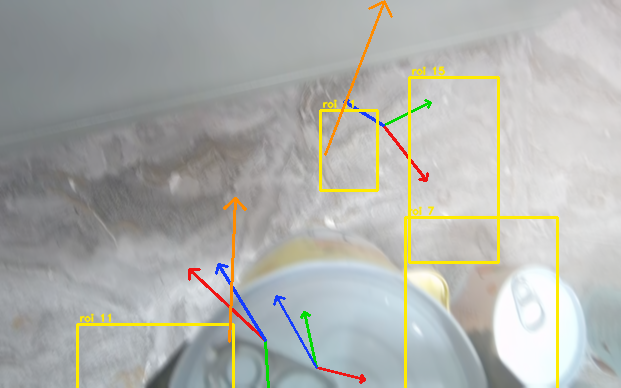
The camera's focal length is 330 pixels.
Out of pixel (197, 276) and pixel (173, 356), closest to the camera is pixel (173, 356).
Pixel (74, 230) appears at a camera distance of 9 inches.
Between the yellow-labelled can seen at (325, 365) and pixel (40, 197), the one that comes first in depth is the yellow-labelled can seen at (325, 365).
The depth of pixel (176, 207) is 9 inches.
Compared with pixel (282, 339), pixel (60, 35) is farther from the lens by 2 inches.
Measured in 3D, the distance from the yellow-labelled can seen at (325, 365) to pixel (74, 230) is 8 inches.
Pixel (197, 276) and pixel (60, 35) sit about 6 inches from each other.
